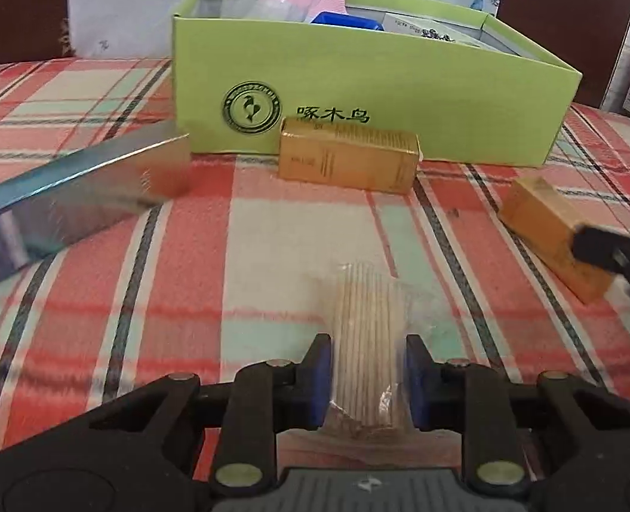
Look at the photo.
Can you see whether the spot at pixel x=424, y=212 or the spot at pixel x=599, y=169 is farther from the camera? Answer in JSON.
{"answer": "spot at pixel x=599, y=169"}
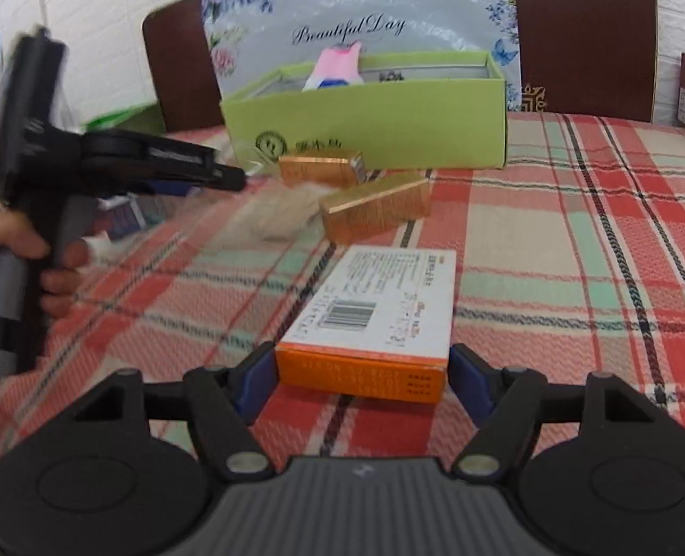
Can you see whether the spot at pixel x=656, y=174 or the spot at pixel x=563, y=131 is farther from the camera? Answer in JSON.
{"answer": "spot at pixel x=563, y=131"}
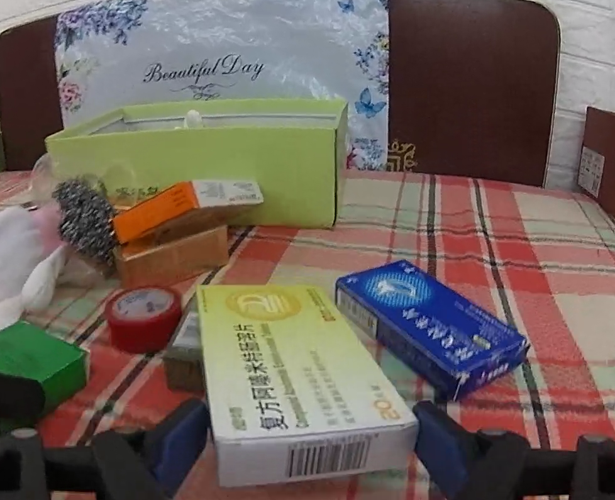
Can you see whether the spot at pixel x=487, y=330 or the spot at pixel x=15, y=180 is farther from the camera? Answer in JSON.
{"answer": "spot at pixel x=15, y=180"}
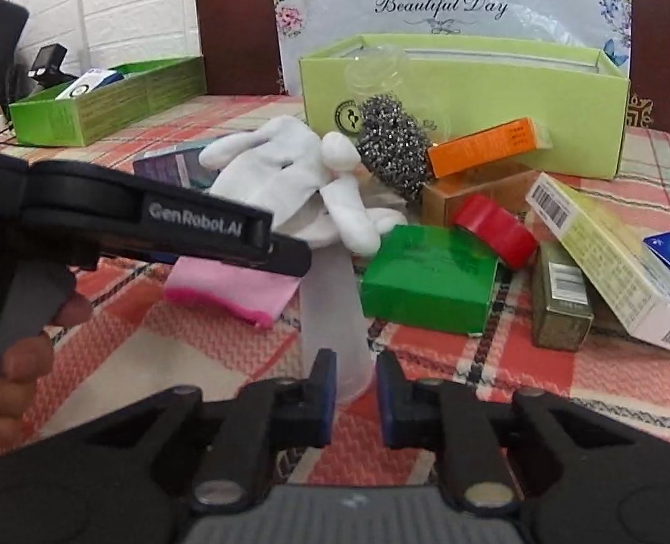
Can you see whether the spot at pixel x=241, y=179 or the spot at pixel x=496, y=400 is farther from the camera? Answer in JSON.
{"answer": "spot at pixel x=241, y=179"}
